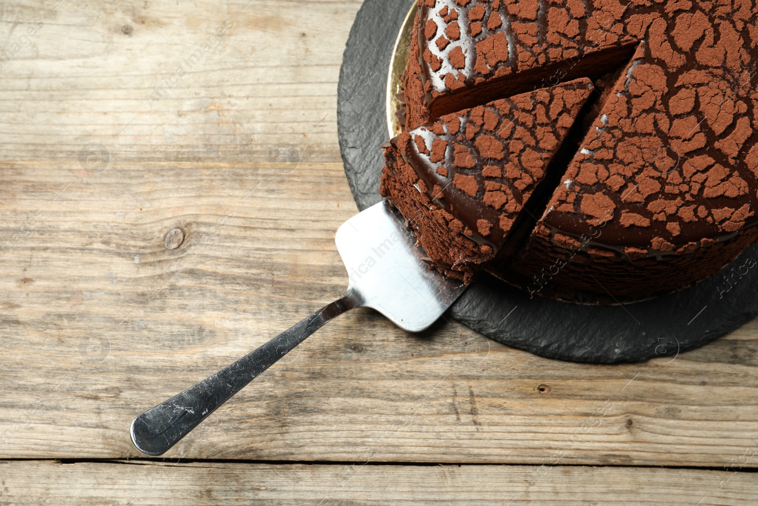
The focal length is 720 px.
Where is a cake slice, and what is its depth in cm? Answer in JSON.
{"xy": [477, 173], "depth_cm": 29.8}
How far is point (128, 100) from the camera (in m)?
0.39
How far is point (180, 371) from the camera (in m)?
0.36
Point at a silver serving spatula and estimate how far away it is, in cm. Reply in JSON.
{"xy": [369, 287], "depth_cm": 34.7}
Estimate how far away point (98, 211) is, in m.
0.38
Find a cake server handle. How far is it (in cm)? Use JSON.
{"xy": [223, 384], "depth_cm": 32.4}
